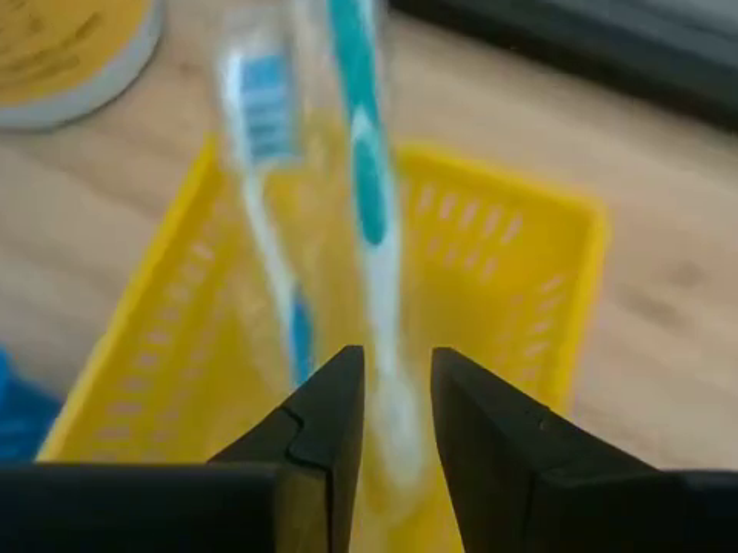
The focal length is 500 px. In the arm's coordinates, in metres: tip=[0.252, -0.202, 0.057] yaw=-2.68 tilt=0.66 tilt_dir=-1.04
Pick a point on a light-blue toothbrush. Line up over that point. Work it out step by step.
Light-blue toothbrush: pixel (395, 400)
Going straight down, the gripper lands at: (402, 379)
Error right in the picture ≈ -0.002 m
Error up in the picture ≈ -0.006 m
Picture right, in the arm's axes = (cos(yaw), sin(yaw)) = (cos(-2.68), sin(-2.68)) = (-0.895, -0.445)
Picture up, in the arm's axes = (-sin(yaw), cos(yaw)) = (0.445, -0.895)
Move = error right × picture right + error up × picture up = -0.002 × (-0.895, -0.445) + (-0.006) × (0.445, -0.895) = (-0.001, 0.006) m
New position = tip + move = (0.252, -0.202) + (-0.001, 0.006) = (0.251, -0.196) m
Distance to move = √((-0.001)² + 0.006²) = 0.006 m
Already lined up (within 0.02 m)? 0.006 < 0.02, so yes
